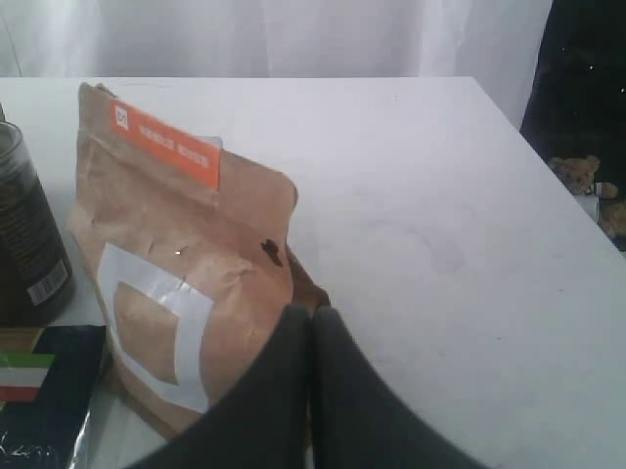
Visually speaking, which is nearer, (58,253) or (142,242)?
(142,242)

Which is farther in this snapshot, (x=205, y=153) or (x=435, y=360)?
(x=435, y=360)

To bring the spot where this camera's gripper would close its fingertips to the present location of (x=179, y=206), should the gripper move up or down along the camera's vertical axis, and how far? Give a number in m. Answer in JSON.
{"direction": "up", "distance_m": 0.035}

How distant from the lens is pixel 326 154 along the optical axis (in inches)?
20.50

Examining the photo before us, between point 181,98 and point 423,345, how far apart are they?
1.552 feet

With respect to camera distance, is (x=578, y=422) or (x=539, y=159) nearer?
(x=578, y=422)

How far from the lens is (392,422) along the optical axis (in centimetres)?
7.1

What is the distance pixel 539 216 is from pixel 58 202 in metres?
0.43

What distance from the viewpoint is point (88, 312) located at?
0.34 m

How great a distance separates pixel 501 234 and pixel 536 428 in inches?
6.98

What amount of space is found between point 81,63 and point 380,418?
2.632 feet

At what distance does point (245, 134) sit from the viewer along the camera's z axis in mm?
558

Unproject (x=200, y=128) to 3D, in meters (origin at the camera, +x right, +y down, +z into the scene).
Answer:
(-0.132, -0.100, 0.569)

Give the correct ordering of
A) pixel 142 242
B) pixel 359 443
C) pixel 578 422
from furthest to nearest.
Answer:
pixel 578 422, pixel 142 242, pixel 359 443

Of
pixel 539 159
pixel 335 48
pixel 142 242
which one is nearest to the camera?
pixel 142 242

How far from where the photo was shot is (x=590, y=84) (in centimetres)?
163.1

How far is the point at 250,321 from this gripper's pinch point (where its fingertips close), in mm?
62

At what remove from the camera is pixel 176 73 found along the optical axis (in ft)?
2.46

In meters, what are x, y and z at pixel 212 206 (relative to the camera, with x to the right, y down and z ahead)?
(-0.037, -0.003, 0.181)

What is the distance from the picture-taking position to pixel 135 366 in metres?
0.23

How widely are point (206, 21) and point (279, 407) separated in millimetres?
723

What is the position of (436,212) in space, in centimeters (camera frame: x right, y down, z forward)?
(11.2, -0.1, 43.4)

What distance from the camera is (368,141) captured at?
546 millimetres

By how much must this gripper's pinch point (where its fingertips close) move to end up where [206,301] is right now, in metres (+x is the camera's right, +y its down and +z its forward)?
(-0.041, 0.002, 0.068)

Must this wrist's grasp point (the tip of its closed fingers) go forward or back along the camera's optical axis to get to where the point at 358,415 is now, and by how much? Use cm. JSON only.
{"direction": "back", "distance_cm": 4.8}

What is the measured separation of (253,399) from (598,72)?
188.0 centimetres

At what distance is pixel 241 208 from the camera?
0.564 feet
